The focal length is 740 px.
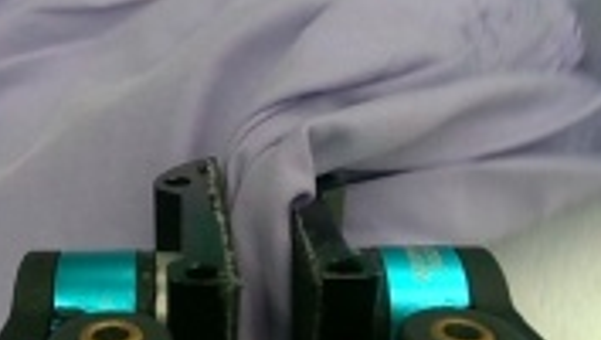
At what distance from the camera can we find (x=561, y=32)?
16.7 cm

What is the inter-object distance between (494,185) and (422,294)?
0.222ft

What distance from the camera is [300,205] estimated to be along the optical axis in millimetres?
101

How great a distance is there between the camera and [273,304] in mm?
97

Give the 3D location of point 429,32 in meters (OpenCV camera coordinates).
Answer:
(0.024, -0.026, 0.151)

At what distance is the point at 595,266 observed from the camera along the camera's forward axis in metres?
0.16

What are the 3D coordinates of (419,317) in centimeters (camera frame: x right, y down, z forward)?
(1.2, 1.5, 7.7)

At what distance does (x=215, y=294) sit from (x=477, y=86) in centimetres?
8.0

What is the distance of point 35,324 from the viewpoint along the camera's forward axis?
7.7 centimetres

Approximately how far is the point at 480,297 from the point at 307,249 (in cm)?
2.1

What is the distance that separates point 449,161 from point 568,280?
0.04 m

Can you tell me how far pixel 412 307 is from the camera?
8.7 centimetres

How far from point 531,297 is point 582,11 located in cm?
6.9

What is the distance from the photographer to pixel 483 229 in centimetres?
15.2

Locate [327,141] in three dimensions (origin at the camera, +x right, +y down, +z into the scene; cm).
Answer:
(0.4, -0.4, 12.3)

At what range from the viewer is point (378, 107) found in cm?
13.0

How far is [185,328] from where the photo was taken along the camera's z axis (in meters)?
0.08
